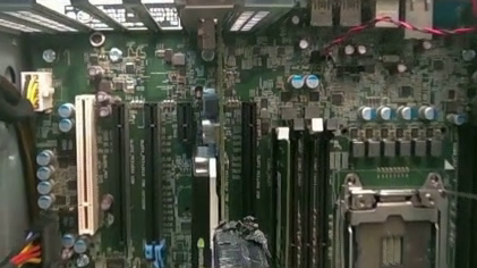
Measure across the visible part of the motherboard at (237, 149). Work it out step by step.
Actual span ≈ 27.4 cm
Edges: (38, 148), (459, 152)
Span in the image = √((459 - 38)² + (152 - 148)²) = 421 px
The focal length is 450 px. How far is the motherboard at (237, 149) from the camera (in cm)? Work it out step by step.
Distance from the camera = focal length · actual span / span in the image = 450 · 27.4 / 421 = 29.3 cm
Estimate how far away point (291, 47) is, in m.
0.285
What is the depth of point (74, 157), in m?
0.283
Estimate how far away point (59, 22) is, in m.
0.228
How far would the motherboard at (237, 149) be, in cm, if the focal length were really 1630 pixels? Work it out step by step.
Distance from the camera = focal length · actual span / span in the image = 1630 · 27.4 / 421 = 106.1 cm
